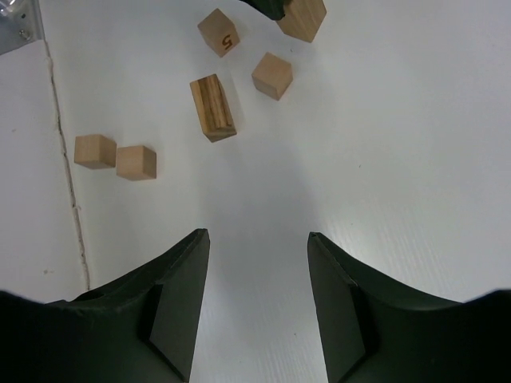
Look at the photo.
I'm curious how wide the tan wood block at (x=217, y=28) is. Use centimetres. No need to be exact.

Roughly 4 centimetres

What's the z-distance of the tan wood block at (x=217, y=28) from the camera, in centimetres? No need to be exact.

Roughly 33 centimetres

